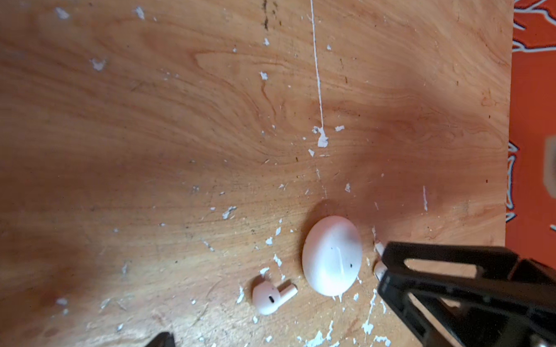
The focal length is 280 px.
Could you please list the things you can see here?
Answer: I can see a smooth white oval case, a white earbud, small pale flakes and a wood-grain surface.
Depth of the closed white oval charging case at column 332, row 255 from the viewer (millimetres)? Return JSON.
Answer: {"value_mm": 171}
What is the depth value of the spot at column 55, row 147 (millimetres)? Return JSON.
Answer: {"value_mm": 108}
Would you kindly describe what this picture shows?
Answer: A white oval case and a white earbud lie on a scuffed wood-grain surface scattered with pale flakes, with a gripper at the lower right and a red-orange patterned area along the right edge.
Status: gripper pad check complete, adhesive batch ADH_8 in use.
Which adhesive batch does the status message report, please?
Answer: Adhesive batch ADH_8.
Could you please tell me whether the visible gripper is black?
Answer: Yes, the gripper is black.
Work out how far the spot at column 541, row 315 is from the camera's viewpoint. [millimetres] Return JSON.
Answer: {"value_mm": 111}
